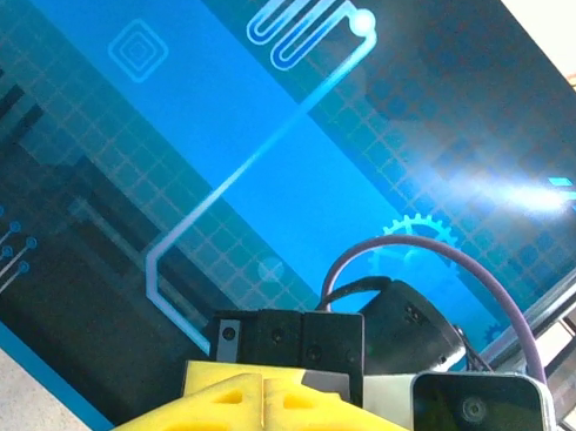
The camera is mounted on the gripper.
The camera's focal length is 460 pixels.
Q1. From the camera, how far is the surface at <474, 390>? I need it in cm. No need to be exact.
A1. 16 centimetres

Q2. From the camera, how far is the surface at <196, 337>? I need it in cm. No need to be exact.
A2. 75 centimetres

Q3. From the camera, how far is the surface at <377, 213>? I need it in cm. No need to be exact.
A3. 76 centimetres

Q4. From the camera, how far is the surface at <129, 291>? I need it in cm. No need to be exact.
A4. 74 centimetres

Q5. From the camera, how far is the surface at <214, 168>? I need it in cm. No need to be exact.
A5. 73 centimetres

